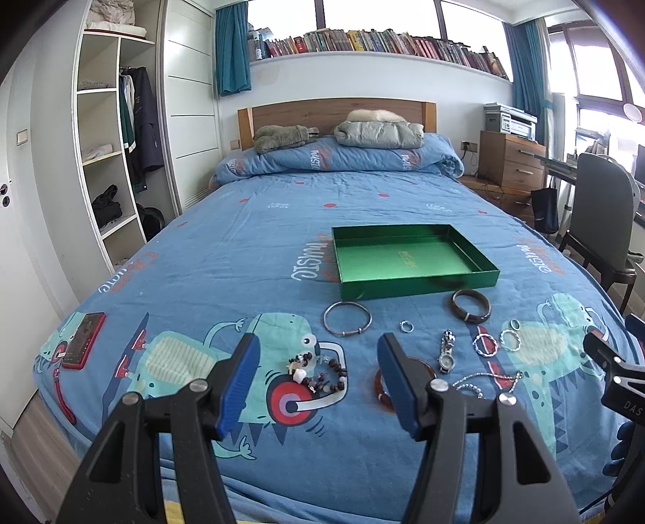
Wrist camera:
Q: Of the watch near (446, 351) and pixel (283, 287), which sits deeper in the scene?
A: Pixel (283, 287) is farther.
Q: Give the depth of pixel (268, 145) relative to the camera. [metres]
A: The camera is 1.351 meters from pixel (268, 145).
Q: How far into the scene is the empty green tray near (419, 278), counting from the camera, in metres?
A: It's roughly 0.368 meters from the lens.
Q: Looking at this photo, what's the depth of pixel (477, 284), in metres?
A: 0.378 meters from the camera.
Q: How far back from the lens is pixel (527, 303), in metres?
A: That's 0.331 meters.
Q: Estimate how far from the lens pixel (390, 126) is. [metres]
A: Pixel (390, 126) sits about 1.286 meters away.
